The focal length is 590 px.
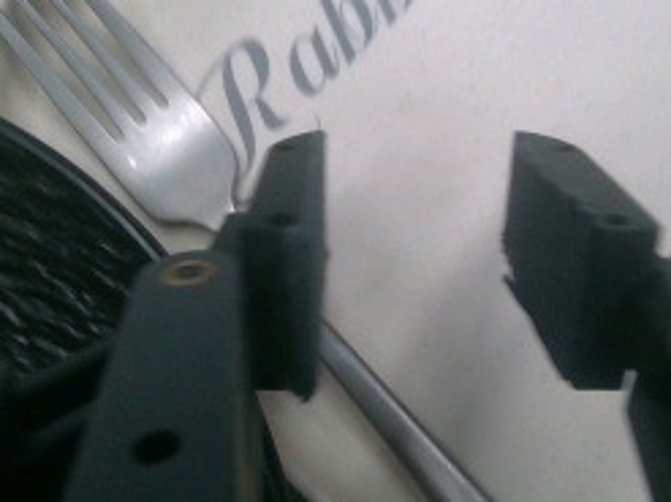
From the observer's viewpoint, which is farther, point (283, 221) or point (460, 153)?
point (460, 153)

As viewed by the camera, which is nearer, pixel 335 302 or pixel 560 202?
pixel 560 202

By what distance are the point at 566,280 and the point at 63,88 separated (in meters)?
0.109

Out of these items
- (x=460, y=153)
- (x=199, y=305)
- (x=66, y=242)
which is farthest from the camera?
(x=460, y=153)

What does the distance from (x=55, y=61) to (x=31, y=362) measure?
6.3cm

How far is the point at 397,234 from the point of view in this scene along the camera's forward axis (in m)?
0.129

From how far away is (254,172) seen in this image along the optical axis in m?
0.130

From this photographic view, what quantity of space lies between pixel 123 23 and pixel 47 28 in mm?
15

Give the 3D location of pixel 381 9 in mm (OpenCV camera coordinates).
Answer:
(11, -55, 133)

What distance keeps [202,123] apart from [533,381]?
0.301 ft

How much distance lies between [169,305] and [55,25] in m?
0.086

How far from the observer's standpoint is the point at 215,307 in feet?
0.238

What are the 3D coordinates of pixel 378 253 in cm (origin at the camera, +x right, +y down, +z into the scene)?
(1.0, 0.1, 12.9)

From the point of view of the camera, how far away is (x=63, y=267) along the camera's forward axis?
0.110 m

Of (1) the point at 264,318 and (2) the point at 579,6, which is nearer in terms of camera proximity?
(1) the point at 264,318

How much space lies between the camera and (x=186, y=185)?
0.128 m

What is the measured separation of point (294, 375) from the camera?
0.085 m

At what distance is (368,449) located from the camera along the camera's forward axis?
124 millimetres

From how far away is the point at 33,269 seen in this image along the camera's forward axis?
0.364 feet

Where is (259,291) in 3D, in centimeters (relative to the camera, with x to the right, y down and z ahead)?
(-1.0, 0.6, 8.2)

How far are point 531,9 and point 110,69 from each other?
96 millimetres

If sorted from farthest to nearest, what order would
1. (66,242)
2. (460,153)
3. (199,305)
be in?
(460,153) → (66,242) → (199,305)

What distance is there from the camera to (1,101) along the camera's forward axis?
0.124 meters
